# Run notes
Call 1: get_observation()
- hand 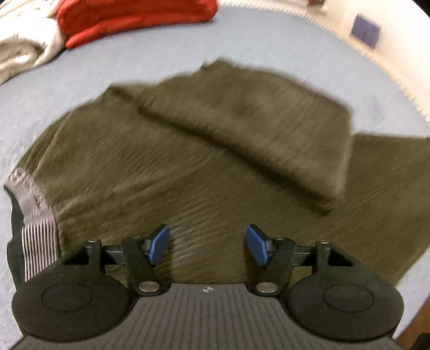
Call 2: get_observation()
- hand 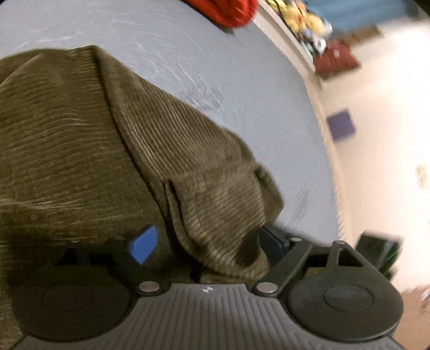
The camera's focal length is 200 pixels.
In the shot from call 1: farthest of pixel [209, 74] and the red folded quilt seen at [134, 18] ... The red folded quilt seen at [134, 18].
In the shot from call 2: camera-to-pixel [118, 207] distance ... 190 mm.
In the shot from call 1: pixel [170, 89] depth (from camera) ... 274 mm.
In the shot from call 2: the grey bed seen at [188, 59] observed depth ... 369 mm.
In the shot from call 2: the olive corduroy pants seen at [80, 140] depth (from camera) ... 176 mm.
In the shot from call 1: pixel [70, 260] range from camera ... 71 mm.
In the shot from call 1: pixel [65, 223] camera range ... 168 mm.
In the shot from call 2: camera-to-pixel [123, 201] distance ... 197 mm.
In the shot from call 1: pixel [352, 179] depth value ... 237 mm.
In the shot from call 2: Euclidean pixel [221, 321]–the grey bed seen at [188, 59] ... 440 mm.
